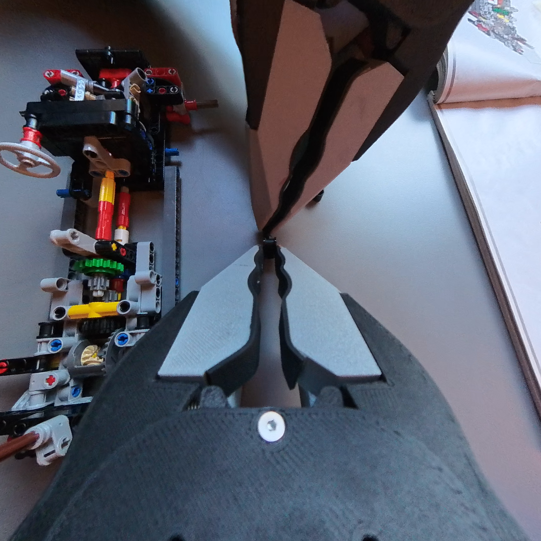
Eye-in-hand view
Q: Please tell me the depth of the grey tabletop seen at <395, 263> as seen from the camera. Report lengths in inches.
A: I'd say 6.3 inches.
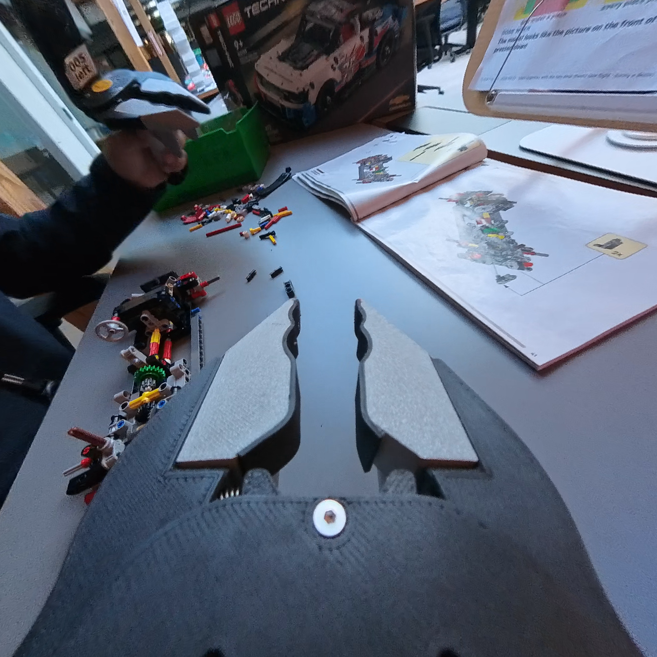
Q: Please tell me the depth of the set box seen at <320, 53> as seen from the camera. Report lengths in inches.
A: I'd say 23.2 inches.
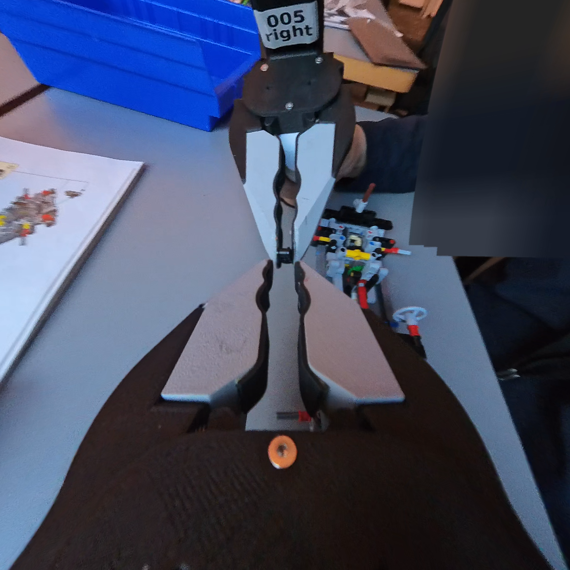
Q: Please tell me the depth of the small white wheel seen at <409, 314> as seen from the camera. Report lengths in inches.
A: I'd say 6.9 inches.
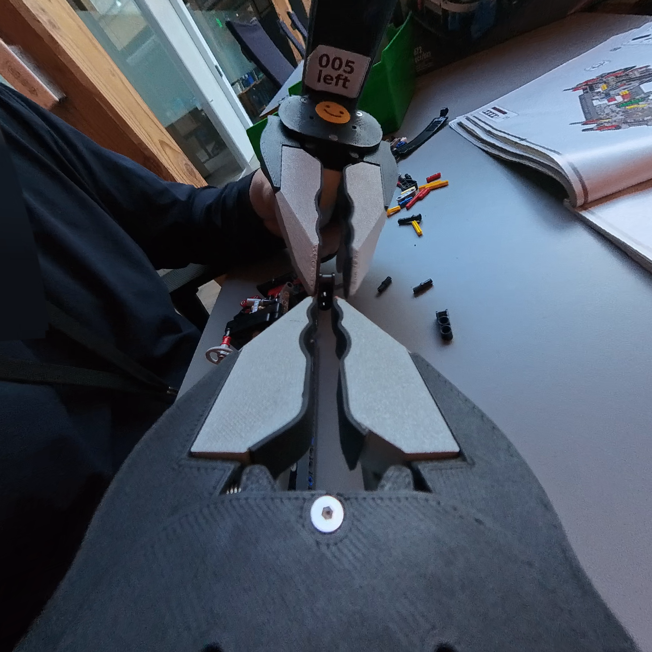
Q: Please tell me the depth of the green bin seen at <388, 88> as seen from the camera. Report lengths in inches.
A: I'd say 15.9 inches.
